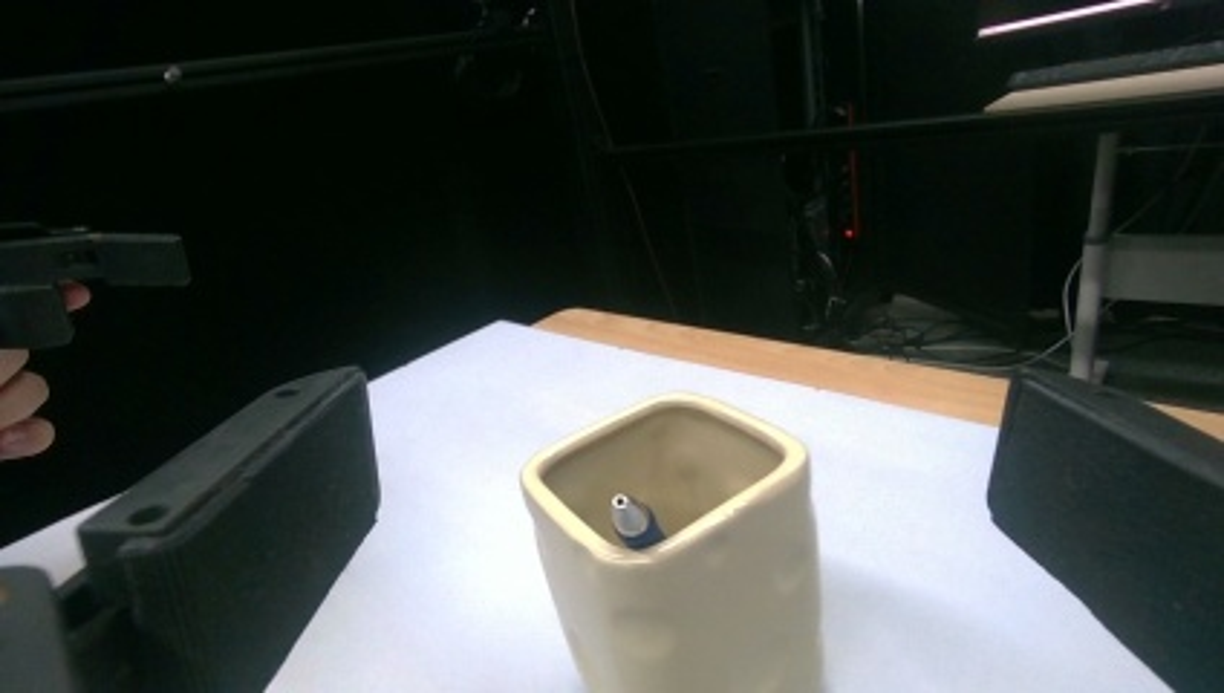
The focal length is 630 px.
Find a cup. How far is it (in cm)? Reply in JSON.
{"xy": [691, 613], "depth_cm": 17.9}
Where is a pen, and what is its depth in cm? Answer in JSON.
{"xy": [636, 524], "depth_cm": 16.7}
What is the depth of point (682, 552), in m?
0.172
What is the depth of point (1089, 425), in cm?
7.5
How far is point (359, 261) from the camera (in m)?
1.249
